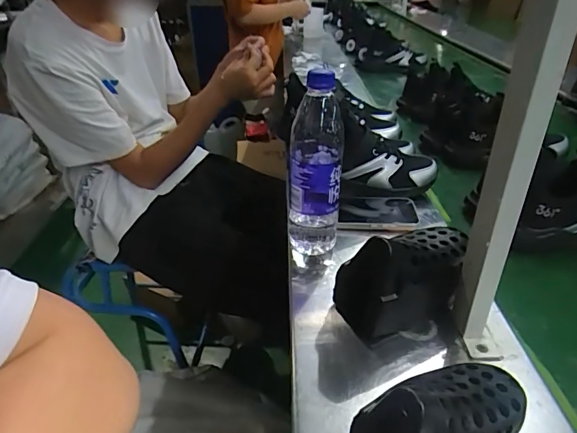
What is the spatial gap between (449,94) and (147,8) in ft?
2.187

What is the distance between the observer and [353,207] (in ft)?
2.312

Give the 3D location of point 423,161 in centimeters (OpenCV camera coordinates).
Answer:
(21.8, -8.9, 70.0)

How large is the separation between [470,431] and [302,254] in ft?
1.012

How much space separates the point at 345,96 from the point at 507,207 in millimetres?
581

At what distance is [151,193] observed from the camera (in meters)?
0.950

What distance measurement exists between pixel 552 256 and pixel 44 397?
2.080ft

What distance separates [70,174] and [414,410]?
885 millimetres

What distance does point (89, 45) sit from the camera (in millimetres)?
859

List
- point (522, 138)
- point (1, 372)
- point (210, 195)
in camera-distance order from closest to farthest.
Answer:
1. point (1, 372)
2. point (522, 138)
3. point (210, 195)

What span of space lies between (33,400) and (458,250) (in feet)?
1.315

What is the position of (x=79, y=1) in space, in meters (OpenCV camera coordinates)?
(-0.361, -0.372, 0.776)

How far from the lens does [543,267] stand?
1.931 feet

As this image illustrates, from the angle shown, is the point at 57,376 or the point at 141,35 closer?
the point at 57,376

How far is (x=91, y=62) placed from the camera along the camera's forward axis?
0.852 meters

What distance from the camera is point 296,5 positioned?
1.783 meters

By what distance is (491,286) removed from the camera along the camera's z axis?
16.57 inches

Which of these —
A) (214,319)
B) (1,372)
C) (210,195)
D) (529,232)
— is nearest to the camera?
(1,372)

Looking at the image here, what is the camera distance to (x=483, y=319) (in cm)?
43.6

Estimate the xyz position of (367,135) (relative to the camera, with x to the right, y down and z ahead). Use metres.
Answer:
(0.121, -0.123, 0.667)

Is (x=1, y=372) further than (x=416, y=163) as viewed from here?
No

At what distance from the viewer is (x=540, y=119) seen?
324 millimetres

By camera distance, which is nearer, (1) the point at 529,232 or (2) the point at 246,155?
(1) the point at 529,232
